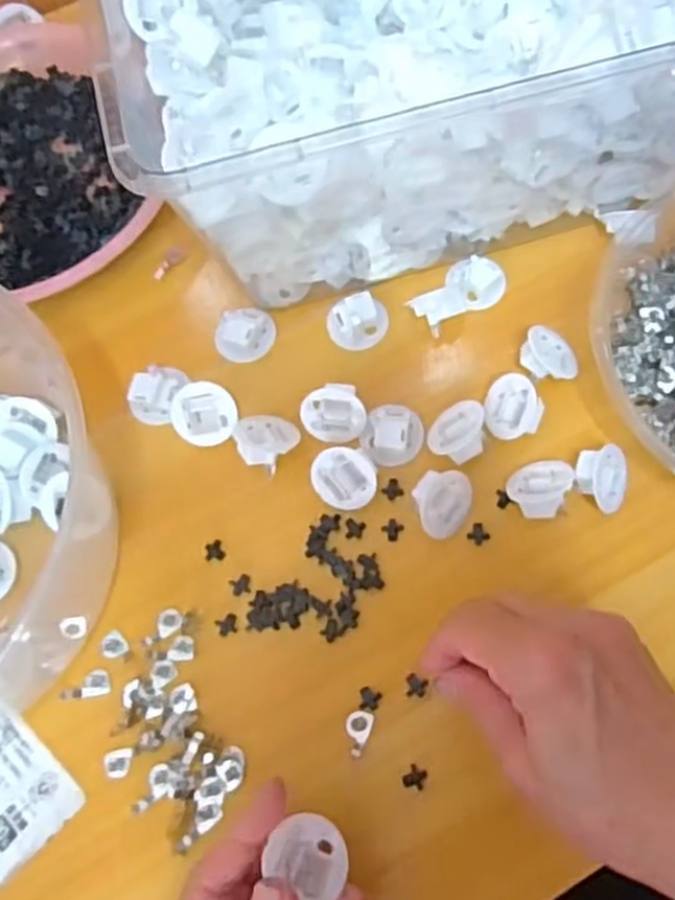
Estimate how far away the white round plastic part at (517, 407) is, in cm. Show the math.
Endpoints: (514, 372), (514, 441)
True size ≈ 3.5 cm
Apparent size = 441 − 372 = 69 px
Focal length ≈ 800 px
Distance = focal length × true size / apparent size = 800 × 3.5 / 69 = 40.6 cm
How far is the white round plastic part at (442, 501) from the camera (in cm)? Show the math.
Endpoints: (442, 470), (442, 540)
True size ≈ 3.4 cm
Apparent size = 540 − 470 = 70 px
Distance = focal length × true size / apparent size = 800 × 3.4 / 70 = 38.9 cm
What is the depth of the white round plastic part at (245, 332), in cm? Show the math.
Endpoints: (214, 335), (276, 335)
True size ≈ 3.4 cm
Apparent size = 276 − 214 = 62 px
Distance = focal length × true size / apparent size = 800 × 3.4 / 62 = 43.9 cm
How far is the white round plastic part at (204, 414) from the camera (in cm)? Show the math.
Endpoints: (170, 415), (238, 415)
True size ≈ 3.5 cm
Apparent size = 238 − 170 = 68 px
Distance = focal length × true size / apparent size = 800 × 3.5 / 68 = 41.2 cm
